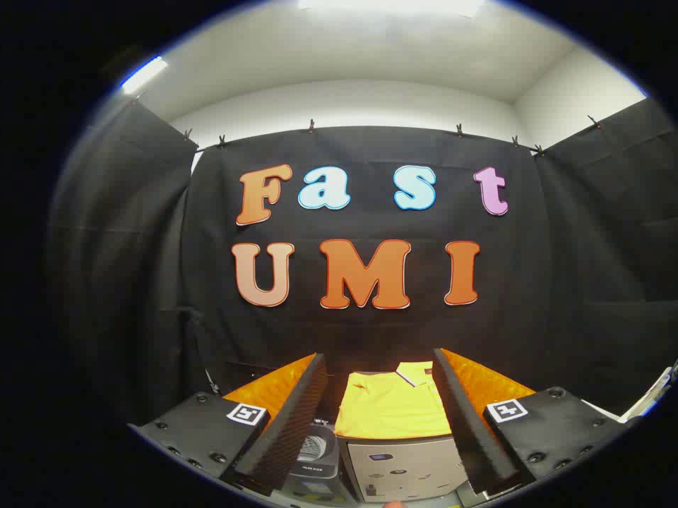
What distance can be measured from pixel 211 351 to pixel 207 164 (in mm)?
1159

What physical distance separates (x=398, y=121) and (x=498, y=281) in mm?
1159

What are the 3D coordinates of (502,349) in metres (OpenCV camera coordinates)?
(0.767, 0.543, 0.794)

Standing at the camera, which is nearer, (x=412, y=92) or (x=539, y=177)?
(x=539, y=177)

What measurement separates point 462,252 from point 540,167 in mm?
1001

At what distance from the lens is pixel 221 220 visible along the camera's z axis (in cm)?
102.2

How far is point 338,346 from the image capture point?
90.1 centimetres

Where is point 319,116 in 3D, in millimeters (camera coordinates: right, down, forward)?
(-167, -962, 1143)

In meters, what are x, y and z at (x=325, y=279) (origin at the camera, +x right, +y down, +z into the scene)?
(-0.055, 0.116, 0.922)

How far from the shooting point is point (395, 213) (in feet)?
3.054

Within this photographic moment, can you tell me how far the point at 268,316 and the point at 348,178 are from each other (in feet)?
2.599

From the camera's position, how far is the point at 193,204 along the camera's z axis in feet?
3.334

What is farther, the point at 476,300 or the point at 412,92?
the point at 412,92

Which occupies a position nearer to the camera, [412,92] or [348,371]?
[348,371]

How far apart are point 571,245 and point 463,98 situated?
1412 mm

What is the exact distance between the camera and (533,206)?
35.13 inches

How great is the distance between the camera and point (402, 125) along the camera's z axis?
3.563 ft

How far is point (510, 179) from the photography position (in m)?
0.931

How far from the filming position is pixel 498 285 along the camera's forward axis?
2.766ft

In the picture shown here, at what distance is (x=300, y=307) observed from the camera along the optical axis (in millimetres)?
928

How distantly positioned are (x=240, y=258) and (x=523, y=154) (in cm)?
178.7
